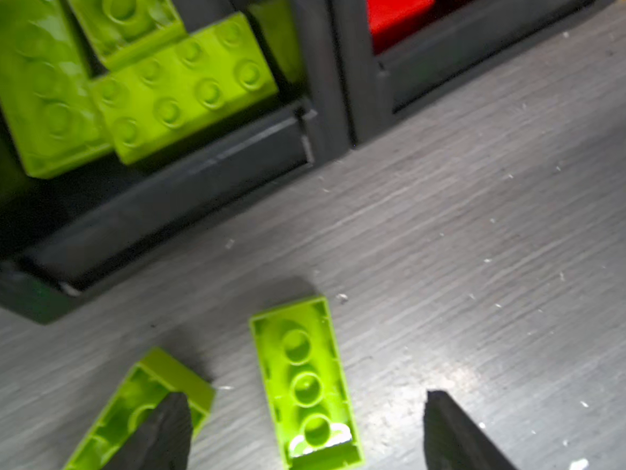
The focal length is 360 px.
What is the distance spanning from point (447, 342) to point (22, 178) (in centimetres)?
18.3

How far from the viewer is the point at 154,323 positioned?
0.15 m

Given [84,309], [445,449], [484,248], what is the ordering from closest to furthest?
1. [445,449]
2. [84,309]
3. [484,248]

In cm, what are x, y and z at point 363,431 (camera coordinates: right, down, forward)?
(2.1, 7.8, 16.0)

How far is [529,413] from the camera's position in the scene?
0.17 metres

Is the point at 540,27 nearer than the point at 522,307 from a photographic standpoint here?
Yes

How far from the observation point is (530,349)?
17.0 centimetres

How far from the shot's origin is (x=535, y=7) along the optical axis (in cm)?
12.1

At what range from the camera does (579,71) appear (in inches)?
6.70

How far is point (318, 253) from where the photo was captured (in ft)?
0.51

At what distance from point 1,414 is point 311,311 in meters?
0.13

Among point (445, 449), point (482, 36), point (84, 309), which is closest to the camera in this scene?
point (445, 449)

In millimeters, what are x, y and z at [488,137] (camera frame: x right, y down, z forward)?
(80, -42, 165)

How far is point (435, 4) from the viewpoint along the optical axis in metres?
0.13

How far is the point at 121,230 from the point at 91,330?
0.206ft

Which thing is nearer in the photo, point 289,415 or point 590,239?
point 289,415

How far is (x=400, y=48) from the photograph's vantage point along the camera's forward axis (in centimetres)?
11.1

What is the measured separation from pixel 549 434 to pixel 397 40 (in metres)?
0.17

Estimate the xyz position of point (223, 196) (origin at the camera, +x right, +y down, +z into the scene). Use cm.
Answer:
(-3.0, -1.2, 11.7)

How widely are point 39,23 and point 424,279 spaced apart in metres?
0.18

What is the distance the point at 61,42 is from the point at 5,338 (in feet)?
0.37

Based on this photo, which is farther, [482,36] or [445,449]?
[482,36]

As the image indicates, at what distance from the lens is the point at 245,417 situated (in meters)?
0.15
